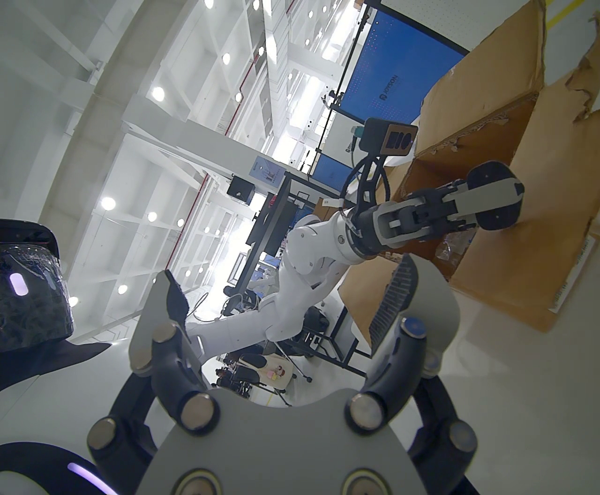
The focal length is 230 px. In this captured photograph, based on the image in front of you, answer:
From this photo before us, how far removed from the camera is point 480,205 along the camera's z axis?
0.180 meters

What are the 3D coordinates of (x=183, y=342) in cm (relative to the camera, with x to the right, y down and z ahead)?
(-3.8, 3.3, 7.8)

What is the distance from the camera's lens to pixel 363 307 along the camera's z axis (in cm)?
38.7

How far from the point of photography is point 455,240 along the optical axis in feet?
1.417

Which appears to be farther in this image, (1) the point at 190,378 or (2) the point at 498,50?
(2) the point at 498,50

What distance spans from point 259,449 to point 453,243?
50.7 centimetres

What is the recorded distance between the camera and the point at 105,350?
341mm

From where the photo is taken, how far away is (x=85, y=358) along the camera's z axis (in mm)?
321

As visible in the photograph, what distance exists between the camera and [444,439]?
61 millimetres

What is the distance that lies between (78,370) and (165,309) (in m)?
0.355

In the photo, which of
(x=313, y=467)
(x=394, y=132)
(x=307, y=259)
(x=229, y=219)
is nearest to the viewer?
(x=313, y=467)

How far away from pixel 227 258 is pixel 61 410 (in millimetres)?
6089

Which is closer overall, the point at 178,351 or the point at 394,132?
the point at 178,351

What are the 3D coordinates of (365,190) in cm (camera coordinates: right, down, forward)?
(9.0, -7.1, 27.7)

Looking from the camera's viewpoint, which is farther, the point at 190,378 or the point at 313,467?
the point at 190,378

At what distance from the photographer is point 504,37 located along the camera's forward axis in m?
0.244

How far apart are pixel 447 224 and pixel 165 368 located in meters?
0.235

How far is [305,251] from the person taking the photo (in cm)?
34.3

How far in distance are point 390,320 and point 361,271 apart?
16.10 inches

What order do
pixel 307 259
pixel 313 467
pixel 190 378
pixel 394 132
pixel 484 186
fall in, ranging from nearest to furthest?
1. pixel 313 467
2. pixel 190 378
3. pixel 484 186
4. pixel 394 132
5. pixel 307 259

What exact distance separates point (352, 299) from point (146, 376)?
417 millimetres

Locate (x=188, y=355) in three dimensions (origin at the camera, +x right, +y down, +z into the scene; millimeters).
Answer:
(-36, 37, 77)

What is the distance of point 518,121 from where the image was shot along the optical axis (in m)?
0.267
